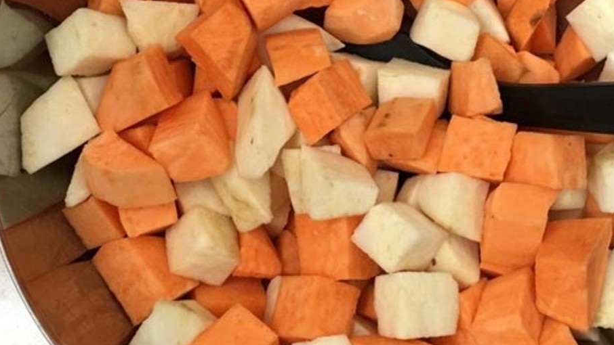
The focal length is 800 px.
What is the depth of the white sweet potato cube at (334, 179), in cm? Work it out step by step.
Edge pixels: (301, 187), (378, 187)
Real size ~ 2.5 cm
Size in the image = 378 - 301 = 77 px
Distance = focal length * real size / size in the image = 800 * 2.5 / 77 = 26.0 cm
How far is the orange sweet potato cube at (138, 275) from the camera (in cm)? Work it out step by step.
Edge pixels: (102, 245), (149, 314)
Real size ~ 2.7 cm
Size in the image = sqrt((149 - 102)**2 + (314 - 245)**2) = 83 px
Distance = focal length * real size / size in the image = 800 * 2.7 / 83 = 26.0 cm
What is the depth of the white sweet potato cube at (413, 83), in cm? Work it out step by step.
Edge pixels: (377, 79), (447, 91)
Real size ~ 2.4 cm
Size in the image = sqrt((447 - 377)**2 + (91 - 79)**2) = 71 px
Distance = focal length * real size / size in the image = 800 * 2.4 / 71 = 27.0 cm
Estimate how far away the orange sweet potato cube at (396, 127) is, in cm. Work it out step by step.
Edge pixels: (365, 131), (432, 131)
Real size ~ 2.2 cm
Size in the image = 432 - 365 = 67 px
Distance = focal length * real size / size in the image = 800 * 2.2 / 67 = 26.3 cm
